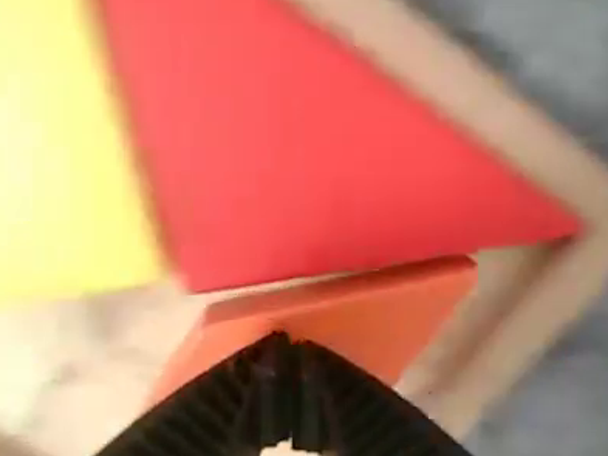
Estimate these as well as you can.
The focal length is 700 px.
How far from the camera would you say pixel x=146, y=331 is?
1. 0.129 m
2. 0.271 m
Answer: 1
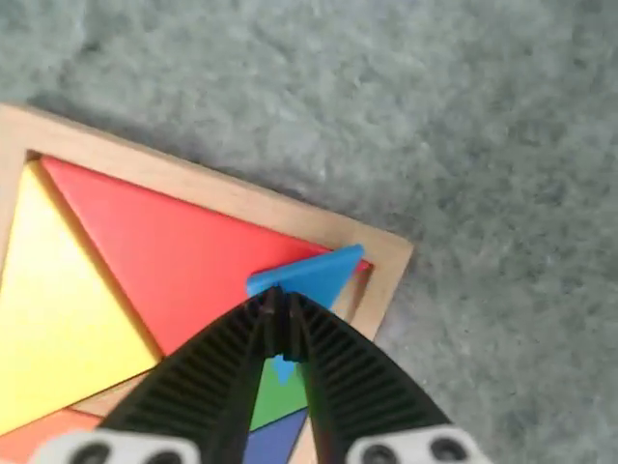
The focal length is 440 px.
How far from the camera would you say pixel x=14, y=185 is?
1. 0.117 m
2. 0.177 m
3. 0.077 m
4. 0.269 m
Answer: 1
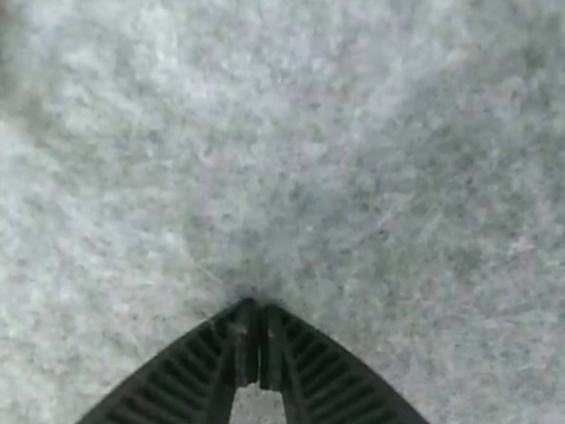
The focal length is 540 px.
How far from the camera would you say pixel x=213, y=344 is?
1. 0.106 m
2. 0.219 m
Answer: 1
